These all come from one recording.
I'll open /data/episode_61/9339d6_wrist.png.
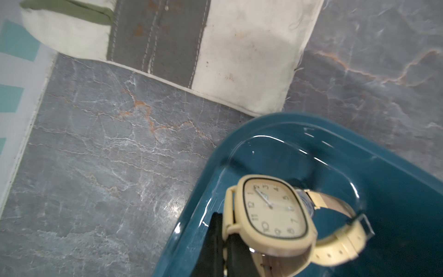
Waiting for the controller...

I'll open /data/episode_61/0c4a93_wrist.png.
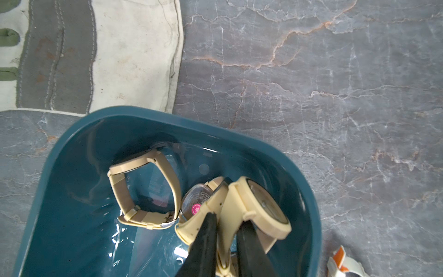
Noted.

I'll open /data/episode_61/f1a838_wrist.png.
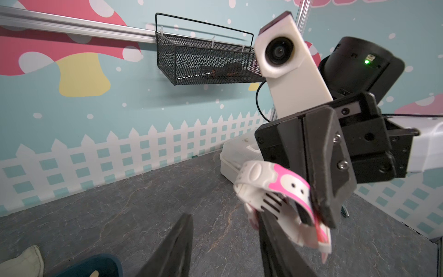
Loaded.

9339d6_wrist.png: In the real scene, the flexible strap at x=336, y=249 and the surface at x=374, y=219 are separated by 0.069 m, point to point.
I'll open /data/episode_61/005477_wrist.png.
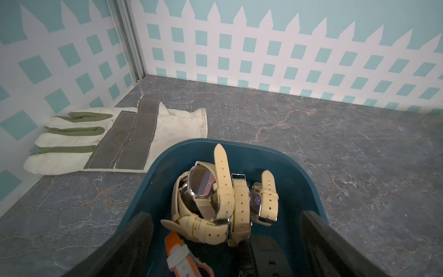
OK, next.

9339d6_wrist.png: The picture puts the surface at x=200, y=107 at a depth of 0.143 m.
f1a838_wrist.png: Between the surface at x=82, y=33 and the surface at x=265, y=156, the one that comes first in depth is the surface at x=265, y=156.
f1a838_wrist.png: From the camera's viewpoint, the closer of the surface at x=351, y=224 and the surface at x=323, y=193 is the surface at x=323, y=193.
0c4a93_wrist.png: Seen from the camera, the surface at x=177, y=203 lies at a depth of 0.132 m.
